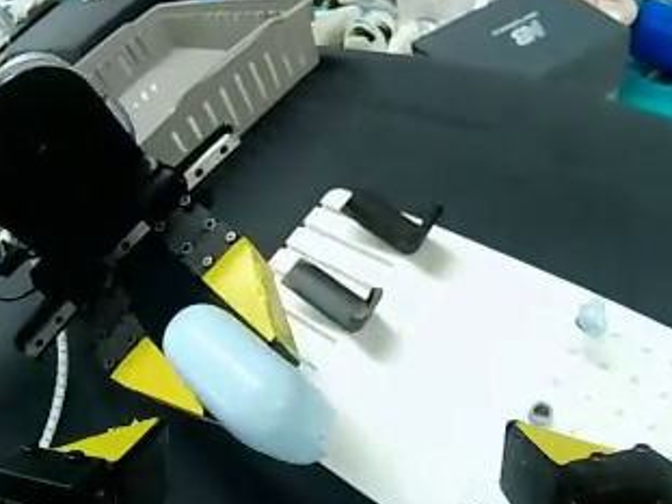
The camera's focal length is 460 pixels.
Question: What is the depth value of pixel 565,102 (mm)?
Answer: About 334 mm from the camera.

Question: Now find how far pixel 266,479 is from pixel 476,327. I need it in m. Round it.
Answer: It comes to 0.15 m.

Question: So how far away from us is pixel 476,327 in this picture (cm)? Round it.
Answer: About 24 cm from the camera.

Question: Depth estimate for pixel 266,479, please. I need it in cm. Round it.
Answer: Its depth is about 23 cm.

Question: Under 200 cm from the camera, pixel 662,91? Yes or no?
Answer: yes

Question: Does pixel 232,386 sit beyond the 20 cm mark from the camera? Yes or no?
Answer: no

